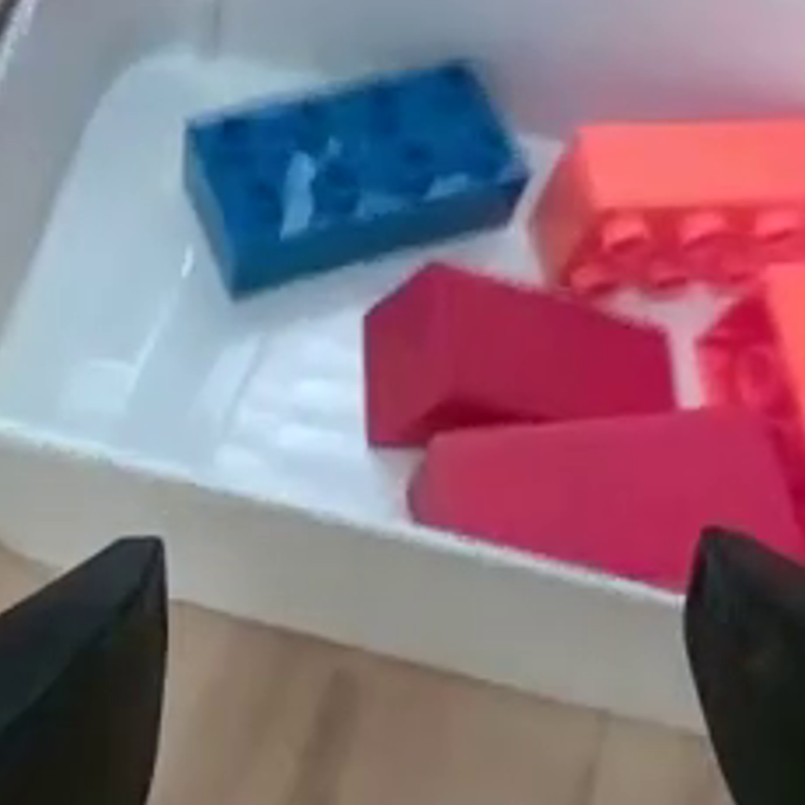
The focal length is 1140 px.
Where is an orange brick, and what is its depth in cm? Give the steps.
Pixel: (684, 204)
Opposite edges: (711, 123), (716, 281)
Size in pixels = sqrt((716 - 711)**2 + (281 - 123)**2) = 158 px
Physical size ~ 3.2 cm
Depth = focal length * physical size / size in pixels = 1140 * 3.2 / 158 = 23.1 cm
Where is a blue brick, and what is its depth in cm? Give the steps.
Pixel: (358, 173)
Opposite edges: (198, 214), (505, 129)
Size in pixels = sqrt((505 - 198)**2 + (214 - 129)**2) = 319 px
Physical size ~ 6.6 cm
Depth = focal length * physical size / size in pixels = 1140 * 6.6 / 319 = 23.6 cm
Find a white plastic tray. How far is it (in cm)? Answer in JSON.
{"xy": [124, 404], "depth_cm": 22.2}
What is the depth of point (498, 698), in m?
0.209
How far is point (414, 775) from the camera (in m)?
0.201
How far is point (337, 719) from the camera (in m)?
0.203
